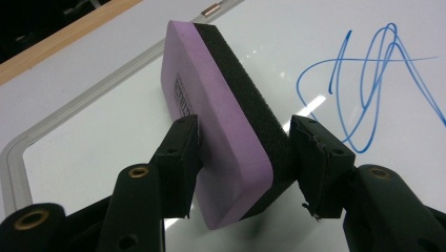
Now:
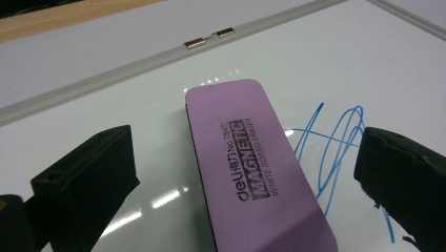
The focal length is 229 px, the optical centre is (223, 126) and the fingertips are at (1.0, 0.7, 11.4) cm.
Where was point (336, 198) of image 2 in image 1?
[383, 111]
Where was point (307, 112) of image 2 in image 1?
[336, 43]
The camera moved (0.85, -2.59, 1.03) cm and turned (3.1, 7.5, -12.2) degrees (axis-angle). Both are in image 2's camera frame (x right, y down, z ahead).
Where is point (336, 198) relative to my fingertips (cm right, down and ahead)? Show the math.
Same point in image 1: (383, 111)
Lens distortion: small
Without the rotation = (383, 111) rotated by (-3.1, -7.5, 12.2) degrees = (341, 153)
Parallax in y = 153 − 198 = -45 px
Pixels from centre = 153 − 126 = 27 px
Depth = (focal length × move down − pixels from centre × move ahead) ÷ parallax = (229 × (-2.59) − 27 × 1.03) ÷ (-45) = (-593.11 − 27.81) ÷ (-45) = -620.92 ÷ (-45) = 13.8 cm
Right of the camera = (x − centre x) × depth ÷ focal length = (336 − 223) × 13.8 ÷ 229 = 6.8 cm
Down from the camera = (y − centre y) × depth ÷ focal length = (198 − 126) × 13.8 ÷ 229 = 4.3 cm
Offset = (right, down, depth) − fingertips = (6.8, 4.3, 13.8) − (1.0, 0.7, 11.4) = (5.8, 3.6, 2.4) cm
Is that point where the fingertips would close? no
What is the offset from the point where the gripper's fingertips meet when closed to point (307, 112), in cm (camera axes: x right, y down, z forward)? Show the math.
Same point in image 1: (336, 43)
Lens distortion: small
Without the rotation = (336, 43) rotated by (-3.1, -7.5, 12.2) degrees = (312, 82)
Parallax in y = 82 − 112 = -30 px
Pixels from centre = 82 − 126 = -44 px
Depth = (focal length × move down − pixels from centre × move ahead) ÷ parallax = (229 × (-2.59) − (-44) × 1.03) ÷ (-30) = (-593.11 − (-45.32)) ÷ (-30) = -547.79 ÷ (-30) = 18.3 cm
Right of the camera = (x − centre x) × depth ÷ focal length = (307 − 223) × 18.3 ÷ 229 = 6.7 cm
Down from the camera = (y − centre y) × depth ÷ focal length = (112 − 126) × 18.3 ÷ 229 = -1.1 cm
Offset = (right, down, depth) − fingertips = (6.7, -1.1, 18.3) − (1.0, 0.7, 11.4) = (5.7, -1.8, 6.9) cm
Is that point where the fingertips would close? no
